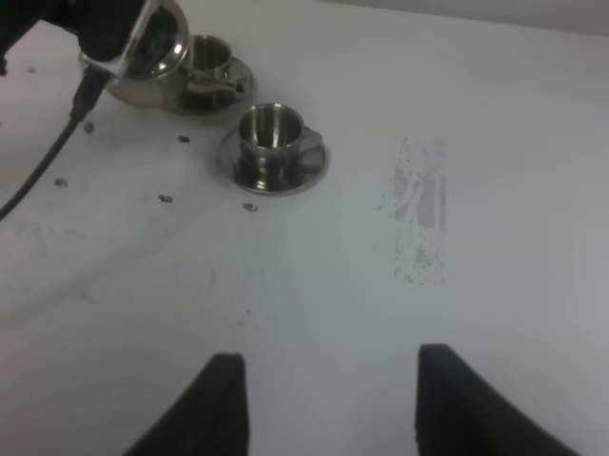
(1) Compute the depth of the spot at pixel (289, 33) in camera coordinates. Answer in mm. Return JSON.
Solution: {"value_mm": 648}
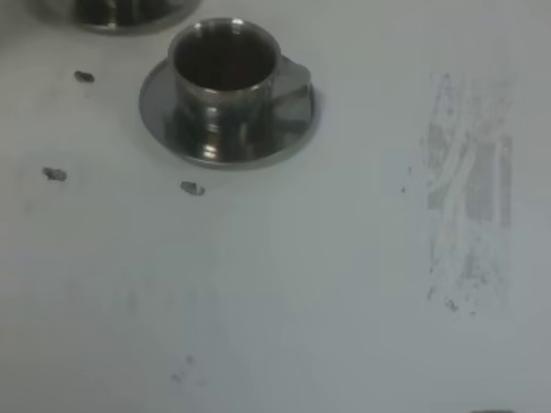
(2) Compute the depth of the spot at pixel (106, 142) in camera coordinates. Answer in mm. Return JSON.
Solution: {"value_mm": 497}
